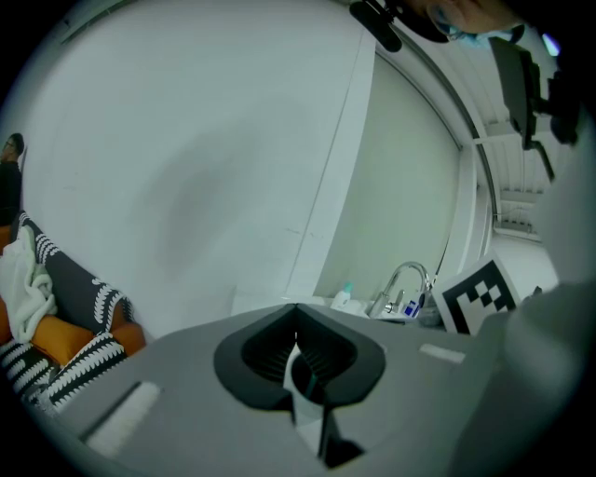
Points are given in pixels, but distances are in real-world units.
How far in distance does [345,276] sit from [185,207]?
2.282ft

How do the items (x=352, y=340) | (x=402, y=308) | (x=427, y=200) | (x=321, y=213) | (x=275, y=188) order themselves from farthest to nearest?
(x=427, y=200) > (x=402, y=308) > (x=321, y=213) > (x=275, y=188) > (x=352, y=340)

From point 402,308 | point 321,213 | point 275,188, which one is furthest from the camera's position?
point 402,308

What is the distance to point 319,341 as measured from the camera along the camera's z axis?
0.076 m

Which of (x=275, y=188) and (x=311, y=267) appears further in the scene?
(x=311, y=267)

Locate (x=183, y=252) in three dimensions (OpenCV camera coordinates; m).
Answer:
(-0.311, 0.040, 0.318)

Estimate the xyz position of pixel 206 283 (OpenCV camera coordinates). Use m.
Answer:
(-0.262, 0.130, 0.347)

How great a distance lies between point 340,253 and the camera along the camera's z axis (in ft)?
2.087

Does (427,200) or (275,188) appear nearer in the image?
(275,188)

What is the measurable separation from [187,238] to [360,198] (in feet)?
2.257

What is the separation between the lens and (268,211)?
36.5cm

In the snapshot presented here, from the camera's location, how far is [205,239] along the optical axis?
331 mm

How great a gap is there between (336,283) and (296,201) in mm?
472

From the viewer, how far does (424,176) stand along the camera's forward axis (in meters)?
0.772

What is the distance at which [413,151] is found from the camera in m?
0.702

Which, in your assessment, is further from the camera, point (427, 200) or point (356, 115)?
point (427, 200)

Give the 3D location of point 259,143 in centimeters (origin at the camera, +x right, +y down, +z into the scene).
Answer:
(-10.4, -25.4, 32.6)

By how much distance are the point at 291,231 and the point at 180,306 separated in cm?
41.9

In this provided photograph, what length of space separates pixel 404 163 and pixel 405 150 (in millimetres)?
97

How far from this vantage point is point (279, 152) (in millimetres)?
345

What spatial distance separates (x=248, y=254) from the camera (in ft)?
1.210

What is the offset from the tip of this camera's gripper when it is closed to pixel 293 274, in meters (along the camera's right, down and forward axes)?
(-0.022, 0.056, 0.306)

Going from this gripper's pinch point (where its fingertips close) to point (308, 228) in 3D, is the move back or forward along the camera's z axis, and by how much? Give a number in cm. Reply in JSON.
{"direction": "forward", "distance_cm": 29.4}

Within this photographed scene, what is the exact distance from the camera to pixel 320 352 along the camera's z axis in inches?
2.95

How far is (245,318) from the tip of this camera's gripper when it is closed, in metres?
0.051

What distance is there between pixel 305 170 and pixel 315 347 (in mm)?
394

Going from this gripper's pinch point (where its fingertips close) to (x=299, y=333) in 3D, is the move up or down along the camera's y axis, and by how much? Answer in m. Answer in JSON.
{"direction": "down", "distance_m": 0.021}
